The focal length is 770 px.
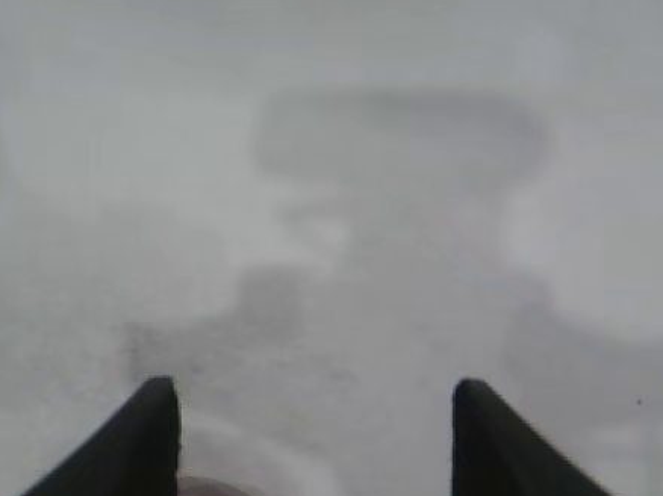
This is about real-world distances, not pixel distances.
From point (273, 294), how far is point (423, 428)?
0.059 metres

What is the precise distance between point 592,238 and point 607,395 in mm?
45

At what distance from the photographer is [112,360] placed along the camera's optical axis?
0.783 ft

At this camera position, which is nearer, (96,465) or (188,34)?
(96,465)

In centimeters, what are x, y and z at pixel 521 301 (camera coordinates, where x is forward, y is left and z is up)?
(22.7, -5.5, -1.6)

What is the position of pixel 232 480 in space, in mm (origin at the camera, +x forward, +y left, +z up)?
(236, 30, -70)

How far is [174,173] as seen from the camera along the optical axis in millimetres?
237

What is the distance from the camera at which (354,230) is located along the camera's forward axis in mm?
232

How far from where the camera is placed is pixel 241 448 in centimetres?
23.5

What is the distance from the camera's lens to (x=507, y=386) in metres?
0.227

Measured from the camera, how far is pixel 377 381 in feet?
0.758

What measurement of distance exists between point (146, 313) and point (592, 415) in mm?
135

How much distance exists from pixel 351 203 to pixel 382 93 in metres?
0.034

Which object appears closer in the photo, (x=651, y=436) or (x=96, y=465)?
(x=96, y=465)

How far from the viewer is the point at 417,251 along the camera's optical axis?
230mm

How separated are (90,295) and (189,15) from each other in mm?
92

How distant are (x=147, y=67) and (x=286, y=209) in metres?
0.062

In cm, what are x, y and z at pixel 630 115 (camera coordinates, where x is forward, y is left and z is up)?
(22.4, -8.5, 3.8)

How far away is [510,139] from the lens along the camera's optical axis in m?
0.227

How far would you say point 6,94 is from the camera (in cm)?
24.3

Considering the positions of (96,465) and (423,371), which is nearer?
(96,465)
